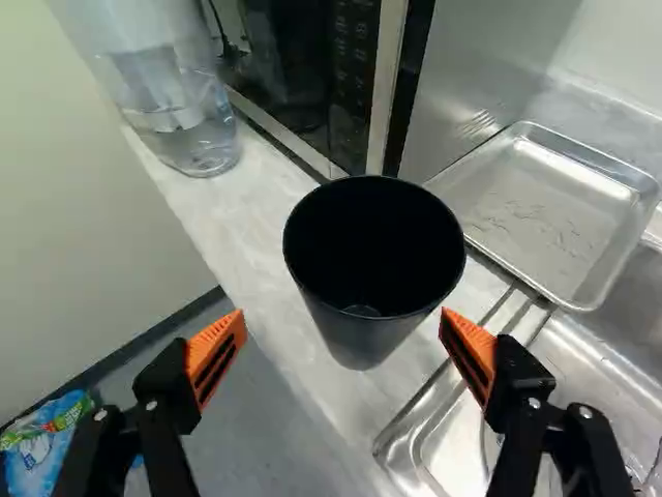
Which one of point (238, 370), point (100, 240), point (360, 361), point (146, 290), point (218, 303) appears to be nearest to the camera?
point (360, 361)

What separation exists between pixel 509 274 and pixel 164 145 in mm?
507

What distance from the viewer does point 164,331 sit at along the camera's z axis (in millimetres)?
1126

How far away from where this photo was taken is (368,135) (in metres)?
0.237

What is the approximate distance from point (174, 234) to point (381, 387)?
2.912 ft

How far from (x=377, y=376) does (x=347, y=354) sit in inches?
3.22

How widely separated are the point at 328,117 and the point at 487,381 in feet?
0.914

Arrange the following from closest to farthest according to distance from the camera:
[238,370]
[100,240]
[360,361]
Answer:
[360,361] → [100,240] → [238,370]

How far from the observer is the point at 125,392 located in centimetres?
101.0

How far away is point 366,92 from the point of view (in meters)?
0.211

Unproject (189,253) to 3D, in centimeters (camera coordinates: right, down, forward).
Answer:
(-57.8, -2.6, 93.4)

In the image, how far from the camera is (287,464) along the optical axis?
88.4cm

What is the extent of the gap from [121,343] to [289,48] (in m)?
1.287

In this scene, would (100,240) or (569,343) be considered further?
(100,240)

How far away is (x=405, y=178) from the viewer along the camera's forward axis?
0.297m

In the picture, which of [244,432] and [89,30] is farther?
[244,432]

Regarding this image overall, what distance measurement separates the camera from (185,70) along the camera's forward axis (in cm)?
30.0

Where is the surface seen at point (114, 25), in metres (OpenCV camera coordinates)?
(-0.229, -0.237, 0.233)

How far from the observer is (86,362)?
3.147 ft

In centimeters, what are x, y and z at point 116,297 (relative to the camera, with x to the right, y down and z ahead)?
(-80.1, 13.3, 86.3)

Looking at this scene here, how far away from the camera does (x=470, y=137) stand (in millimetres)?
349

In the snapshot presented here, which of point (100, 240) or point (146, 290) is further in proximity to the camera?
point (146, 290)

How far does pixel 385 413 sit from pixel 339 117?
293mm
